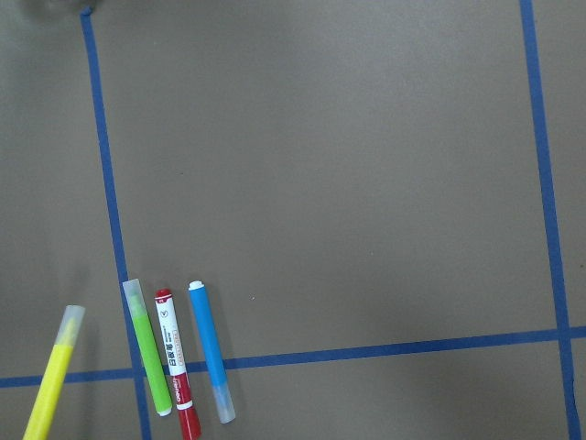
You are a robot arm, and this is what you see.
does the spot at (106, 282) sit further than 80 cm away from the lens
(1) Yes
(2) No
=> 2
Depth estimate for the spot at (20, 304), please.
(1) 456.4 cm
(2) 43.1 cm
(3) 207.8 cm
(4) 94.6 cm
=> 2
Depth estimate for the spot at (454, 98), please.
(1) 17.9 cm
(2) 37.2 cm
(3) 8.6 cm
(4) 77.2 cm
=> 2
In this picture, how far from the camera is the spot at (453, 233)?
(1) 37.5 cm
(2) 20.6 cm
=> 1
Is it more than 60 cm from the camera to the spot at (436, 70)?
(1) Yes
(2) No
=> 2
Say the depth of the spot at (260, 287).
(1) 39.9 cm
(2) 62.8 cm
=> 1
